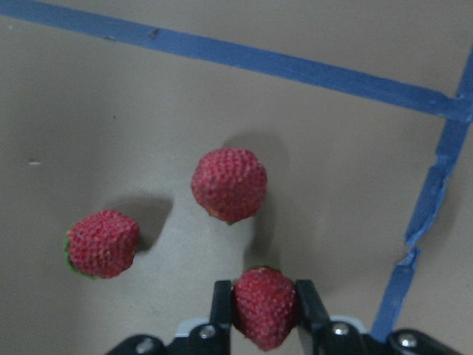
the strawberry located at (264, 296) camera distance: 13.9cm
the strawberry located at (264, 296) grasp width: 2.9cm
